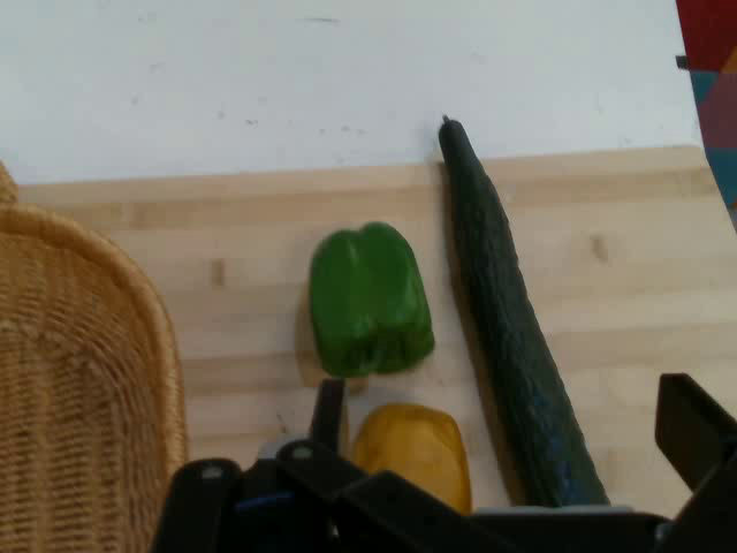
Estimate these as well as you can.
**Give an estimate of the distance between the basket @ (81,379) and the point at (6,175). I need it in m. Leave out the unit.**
0.12

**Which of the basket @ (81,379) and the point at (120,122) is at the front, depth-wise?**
basket @ (81,379)

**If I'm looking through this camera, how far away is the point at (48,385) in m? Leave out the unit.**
0.40

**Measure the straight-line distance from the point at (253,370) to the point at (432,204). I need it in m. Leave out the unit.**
0.17

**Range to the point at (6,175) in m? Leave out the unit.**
0.40

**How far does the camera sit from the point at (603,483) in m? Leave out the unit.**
0.39

